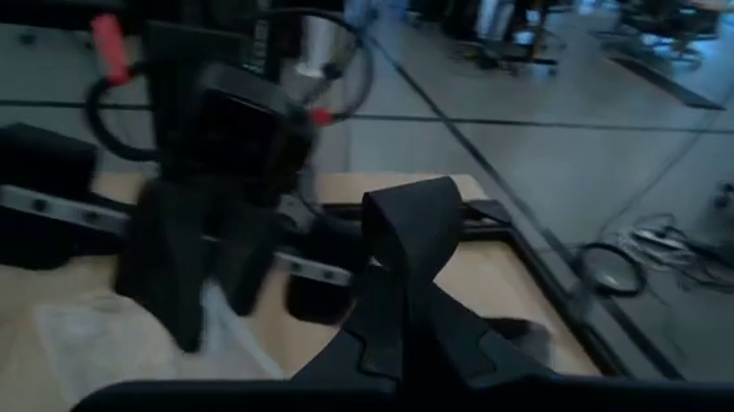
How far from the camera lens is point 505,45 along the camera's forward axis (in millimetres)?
4153

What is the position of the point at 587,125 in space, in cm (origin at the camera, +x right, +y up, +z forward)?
(161.1, 58.7, 318.2)

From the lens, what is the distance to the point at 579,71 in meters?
4.24

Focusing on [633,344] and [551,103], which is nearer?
[633,344]

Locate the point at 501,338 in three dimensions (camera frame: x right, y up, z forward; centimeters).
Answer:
(2.2, -2.2, 7.0)

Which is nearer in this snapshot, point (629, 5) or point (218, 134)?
point (218, 134)

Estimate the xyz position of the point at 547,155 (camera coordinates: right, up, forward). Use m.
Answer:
(1.113, 0.307, 2.676)

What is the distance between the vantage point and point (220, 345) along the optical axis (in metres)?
0.14

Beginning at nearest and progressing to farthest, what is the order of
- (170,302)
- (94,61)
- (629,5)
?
(170,302)
(94,61)
(629,5)

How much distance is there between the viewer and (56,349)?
1.292 feet

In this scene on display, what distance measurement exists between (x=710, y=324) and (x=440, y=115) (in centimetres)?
187.5

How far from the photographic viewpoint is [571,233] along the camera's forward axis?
202.1 centimetres

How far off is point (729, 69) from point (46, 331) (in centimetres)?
634.3

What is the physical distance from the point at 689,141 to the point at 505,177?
1.86m

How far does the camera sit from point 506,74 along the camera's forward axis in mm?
3918

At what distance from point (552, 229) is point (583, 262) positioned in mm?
241

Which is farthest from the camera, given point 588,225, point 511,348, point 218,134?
point 588,225

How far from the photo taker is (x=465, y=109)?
307.2 cm

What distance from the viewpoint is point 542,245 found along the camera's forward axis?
6.243 feet

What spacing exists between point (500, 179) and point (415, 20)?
3.12 meters

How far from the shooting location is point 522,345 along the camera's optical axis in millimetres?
445

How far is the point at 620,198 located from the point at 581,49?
3.14 meters

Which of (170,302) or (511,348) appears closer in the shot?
(511,348)
